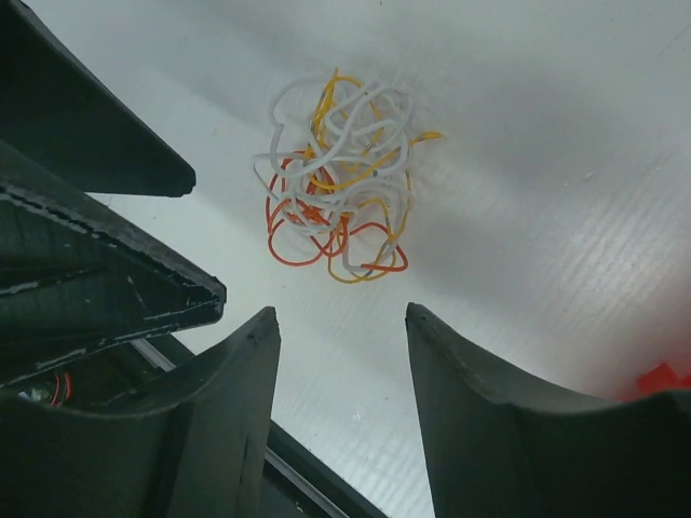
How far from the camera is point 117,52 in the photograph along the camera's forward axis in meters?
0.271

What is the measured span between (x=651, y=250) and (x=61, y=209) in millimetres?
207

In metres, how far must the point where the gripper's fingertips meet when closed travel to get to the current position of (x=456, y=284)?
0.082

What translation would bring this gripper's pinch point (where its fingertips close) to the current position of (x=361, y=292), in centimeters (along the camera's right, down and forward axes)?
(0.9, -0.2, 8.0)

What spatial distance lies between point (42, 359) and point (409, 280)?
0.160 m

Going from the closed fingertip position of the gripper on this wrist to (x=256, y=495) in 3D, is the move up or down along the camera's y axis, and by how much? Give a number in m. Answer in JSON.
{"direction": "down", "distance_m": 0.044}

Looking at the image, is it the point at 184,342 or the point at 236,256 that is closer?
the point at 236,256

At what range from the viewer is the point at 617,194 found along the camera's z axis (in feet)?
0.581

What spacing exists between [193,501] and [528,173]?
7.08 inches

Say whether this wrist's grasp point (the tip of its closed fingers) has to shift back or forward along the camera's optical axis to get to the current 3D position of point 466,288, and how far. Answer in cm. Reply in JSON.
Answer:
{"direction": "forward", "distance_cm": 5.8}

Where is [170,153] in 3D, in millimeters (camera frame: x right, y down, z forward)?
(-71, -44, 168)

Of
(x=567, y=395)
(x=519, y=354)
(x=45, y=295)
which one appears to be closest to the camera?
(x=567, y=395)

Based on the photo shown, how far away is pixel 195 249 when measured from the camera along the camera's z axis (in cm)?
27.0

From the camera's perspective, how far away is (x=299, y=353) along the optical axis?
0.251m

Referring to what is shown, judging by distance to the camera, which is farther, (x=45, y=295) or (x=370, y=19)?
(x=370, y=19)

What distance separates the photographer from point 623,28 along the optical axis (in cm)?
16.8

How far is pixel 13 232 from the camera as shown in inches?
3.31

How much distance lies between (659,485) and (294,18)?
0.800ft

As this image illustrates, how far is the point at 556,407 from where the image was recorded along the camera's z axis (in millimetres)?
61

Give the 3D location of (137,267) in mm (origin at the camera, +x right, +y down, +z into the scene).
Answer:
(-50, 1, 100)

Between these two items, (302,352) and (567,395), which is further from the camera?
(302,352)

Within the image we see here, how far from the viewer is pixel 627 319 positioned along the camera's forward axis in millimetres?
182

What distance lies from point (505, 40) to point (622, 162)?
7.3 centimetres

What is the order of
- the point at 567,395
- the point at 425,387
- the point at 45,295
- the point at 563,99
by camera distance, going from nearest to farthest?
the point at 567,395 < the point at 45,295 < the point at 425,387 < the point at 563,99

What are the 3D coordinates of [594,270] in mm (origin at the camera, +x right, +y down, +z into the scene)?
(109, 2, 185)

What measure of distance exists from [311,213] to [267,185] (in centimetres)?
3.6

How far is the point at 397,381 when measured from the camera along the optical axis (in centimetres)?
22.9
